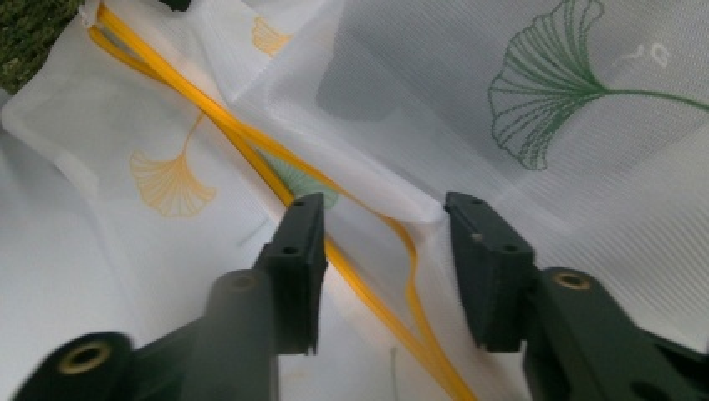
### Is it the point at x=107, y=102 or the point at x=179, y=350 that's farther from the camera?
the point at x=107, y=102

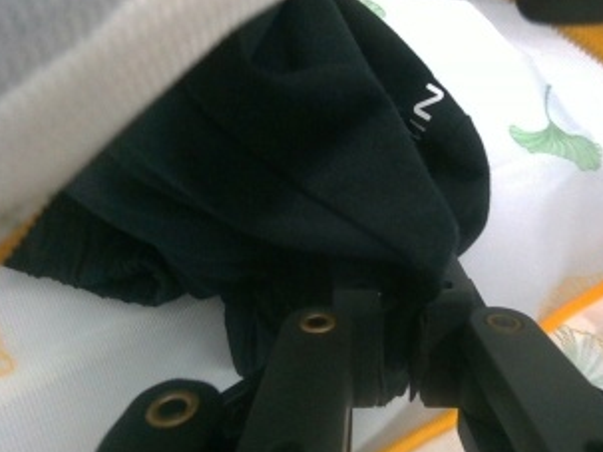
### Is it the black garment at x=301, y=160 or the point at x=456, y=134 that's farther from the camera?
the point at x=456, y=134

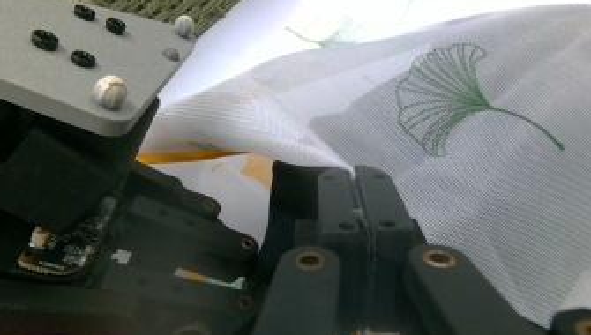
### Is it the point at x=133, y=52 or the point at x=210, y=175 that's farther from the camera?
the point at x=210, y=175

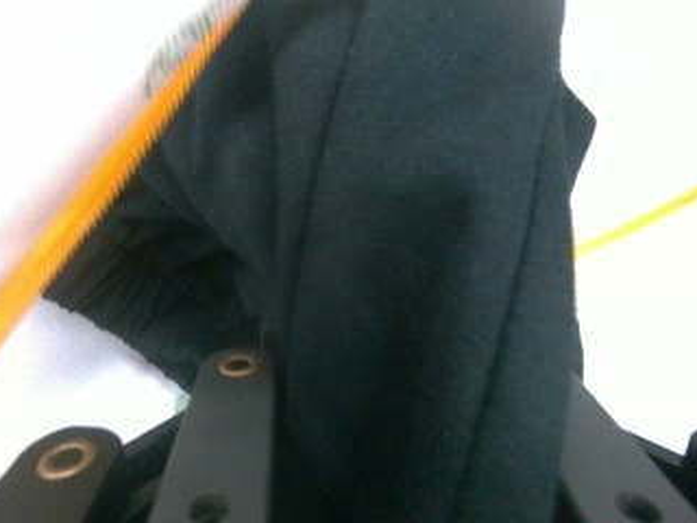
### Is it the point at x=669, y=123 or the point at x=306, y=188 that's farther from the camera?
the point at x=669, y=123

